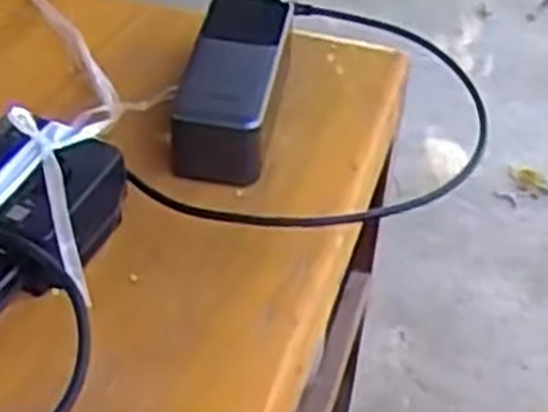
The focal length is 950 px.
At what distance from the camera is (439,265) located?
3.591 ft

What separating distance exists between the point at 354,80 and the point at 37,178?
0.771 feet

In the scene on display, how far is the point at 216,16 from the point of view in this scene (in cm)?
60.6

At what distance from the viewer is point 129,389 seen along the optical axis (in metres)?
0.474

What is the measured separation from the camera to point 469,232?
1.133 metres

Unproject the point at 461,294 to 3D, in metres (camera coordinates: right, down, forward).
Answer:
(0.211, 0.099, 1.064)

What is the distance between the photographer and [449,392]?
98.2 centimetres

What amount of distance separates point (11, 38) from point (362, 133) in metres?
0.258

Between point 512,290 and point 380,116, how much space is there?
520 mm

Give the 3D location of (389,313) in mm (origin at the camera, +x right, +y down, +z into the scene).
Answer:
(127, 118, 1039)

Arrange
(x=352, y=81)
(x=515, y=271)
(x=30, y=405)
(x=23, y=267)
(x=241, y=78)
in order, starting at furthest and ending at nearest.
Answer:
1. (x=515, y=271)
2. (x=352, y=81)
3. (x=241, y=78)
4. (x=23, y=267)
5. (x=30, y=405)

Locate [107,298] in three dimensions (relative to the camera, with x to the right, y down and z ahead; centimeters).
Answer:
(-9.1, 5.0, 51.6)

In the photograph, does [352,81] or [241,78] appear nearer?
[241,78]

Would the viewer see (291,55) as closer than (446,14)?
Yes

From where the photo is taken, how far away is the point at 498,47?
4.542ft

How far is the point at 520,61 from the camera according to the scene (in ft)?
4.414

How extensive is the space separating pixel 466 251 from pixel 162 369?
68.3 centimetres

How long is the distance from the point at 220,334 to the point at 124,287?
0.062 meters

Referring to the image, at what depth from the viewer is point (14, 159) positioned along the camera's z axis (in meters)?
0.504

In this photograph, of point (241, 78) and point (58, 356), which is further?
point (241, 78)

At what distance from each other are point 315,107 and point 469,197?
626 millimetres

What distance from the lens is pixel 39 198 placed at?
0.499 meters

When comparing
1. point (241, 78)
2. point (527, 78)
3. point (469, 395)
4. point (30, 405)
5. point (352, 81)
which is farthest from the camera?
point (527, 78)
